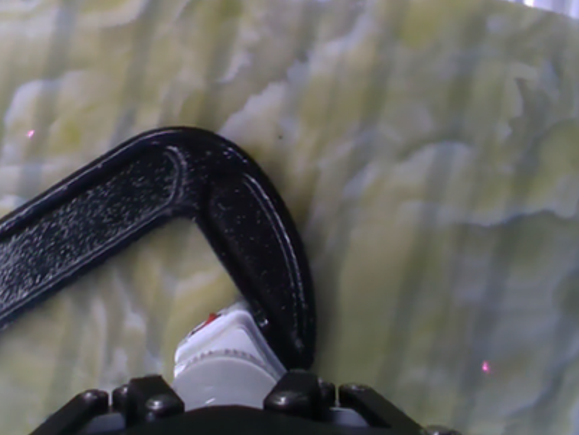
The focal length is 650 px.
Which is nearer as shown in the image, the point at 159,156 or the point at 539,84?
the point at 159,156

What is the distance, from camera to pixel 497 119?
1.076 ft

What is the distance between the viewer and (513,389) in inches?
13.22

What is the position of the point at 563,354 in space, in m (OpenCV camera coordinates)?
(0.134, 0.067, 0.336)

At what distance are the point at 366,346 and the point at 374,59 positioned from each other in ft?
0.464

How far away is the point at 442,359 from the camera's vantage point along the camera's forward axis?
33.3 centimetres

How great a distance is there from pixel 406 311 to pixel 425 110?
99 millimetres

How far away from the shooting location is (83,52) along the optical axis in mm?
314

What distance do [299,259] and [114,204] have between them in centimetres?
9.2

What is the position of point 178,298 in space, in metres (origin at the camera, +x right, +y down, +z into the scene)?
(-0.056, 0.041, 0.324)

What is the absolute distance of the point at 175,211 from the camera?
1.005ft

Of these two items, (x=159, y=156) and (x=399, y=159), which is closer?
(x=159, y=156)

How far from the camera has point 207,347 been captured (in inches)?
11.25

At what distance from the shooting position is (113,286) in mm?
322

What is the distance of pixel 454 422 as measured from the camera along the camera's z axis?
0.335m

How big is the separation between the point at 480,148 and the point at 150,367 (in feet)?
0.643

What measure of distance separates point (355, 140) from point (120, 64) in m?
0.122

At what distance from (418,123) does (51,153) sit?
0.597 ft

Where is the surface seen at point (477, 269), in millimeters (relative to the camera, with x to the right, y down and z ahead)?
(92, 25, 331)

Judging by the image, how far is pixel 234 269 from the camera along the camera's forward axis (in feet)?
1.007
